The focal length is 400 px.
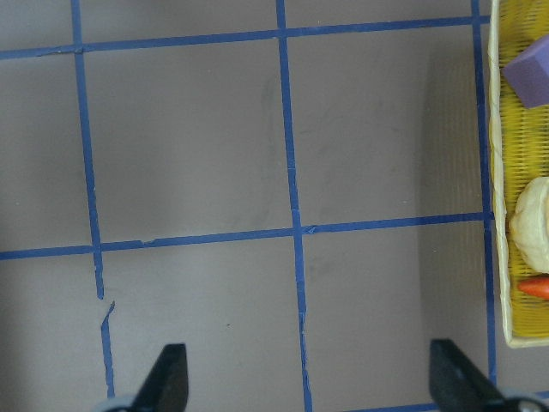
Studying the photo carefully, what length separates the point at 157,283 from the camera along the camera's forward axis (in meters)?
0.490

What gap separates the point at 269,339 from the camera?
496 millimetres

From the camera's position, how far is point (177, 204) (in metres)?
0.485

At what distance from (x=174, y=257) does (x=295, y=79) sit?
0.859 feet

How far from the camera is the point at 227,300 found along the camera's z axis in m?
0.493

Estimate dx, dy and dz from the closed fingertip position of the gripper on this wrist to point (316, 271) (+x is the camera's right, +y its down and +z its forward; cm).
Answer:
(3.8, 2.3, 33.3)

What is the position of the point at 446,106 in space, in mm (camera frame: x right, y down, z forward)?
(208, -122, 487)

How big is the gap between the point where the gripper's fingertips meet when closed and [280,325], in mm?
347

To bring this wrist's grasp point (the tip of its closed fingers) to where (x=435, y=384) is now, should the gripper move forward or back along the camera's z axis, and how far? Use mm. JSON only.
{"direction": "back", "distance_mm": 20}

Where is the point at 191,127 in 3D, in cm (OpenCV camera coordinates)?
(-10.2, -9.5, 48.1)

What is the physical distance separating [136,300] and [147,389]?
0.406m

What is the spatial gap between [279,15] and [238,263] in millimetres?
304

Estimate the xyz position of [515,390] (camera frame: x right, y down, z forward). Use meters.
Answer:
(0.305, 0.236, 0.506)

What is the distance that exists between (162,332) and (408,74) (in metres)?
0.437

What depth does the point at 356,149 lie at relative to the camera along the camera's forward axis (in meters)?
0.487

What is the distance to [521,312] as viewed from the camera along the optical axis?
18.96 inches

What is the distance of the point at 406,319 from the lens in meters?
0.498

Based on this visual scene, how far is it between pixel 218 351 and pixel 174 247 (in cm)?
14.0

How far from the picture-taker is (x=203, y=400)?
19.69 inches

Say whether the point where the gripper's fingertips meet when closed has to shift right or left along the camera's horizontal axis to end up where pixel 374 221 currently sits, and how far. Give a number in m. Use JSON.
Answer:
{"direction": "right", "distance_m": 0.109}

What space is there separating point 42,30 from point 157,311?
1.192ft

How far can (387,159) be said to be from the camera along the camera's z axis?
0.488 meters
